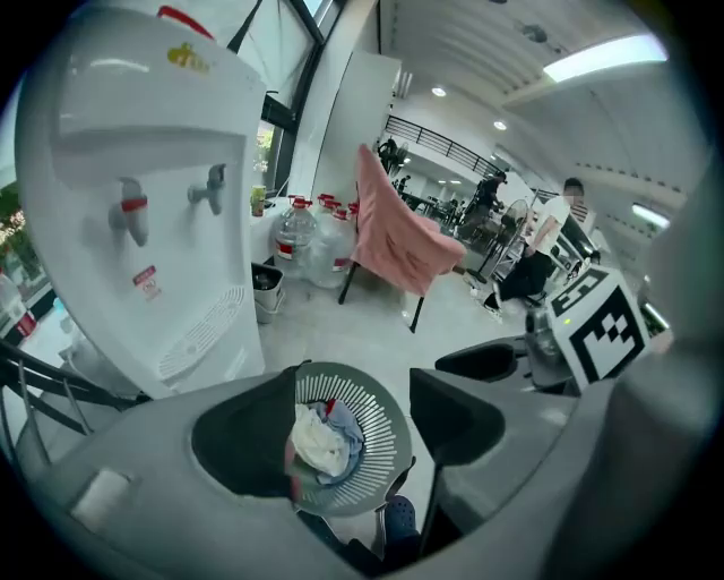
Now determine: point 273,323 or point 267,357, which is farther from the camera? Tell me briefly.
Answer: Between point 273,323 and point 267,357, the greater distance from the camera belongs to point 273,323.
Now determine: point 494,263 or point 330,346, which is farther from the camera? Tell me briefly.
Answer: Between point 494,263 and point 330,346, the greater distance from the camera belongs to point 494,263.
Now determine: point 295,241 or point 232,224, which is farther from the camera? Tell me briefly.
Answer: Between point 295,241 and point 232,224, the greater distance from the camera belongs to point 295,241.
Calculate the distance from point 232,224 to point 273,323. Answer in m. No need to be exact. Tell me briefly.
Answer: The actual distance between point 232,224 and point 273,323 is close to 0.65 m.
Estimate the camera's range to point 388,159. Answer in m. No need to be exact. Tell me briefly.
Answer: From where the picture was taken, point 388,159 is about 1.36 m away.
Distance between point 388,159 and point 494,263 please
Answer in m. No need to be exact. Tell me briefly.
Answer: Measured point to point, point 388,159 and point 494,263 are 3.04 m apart.
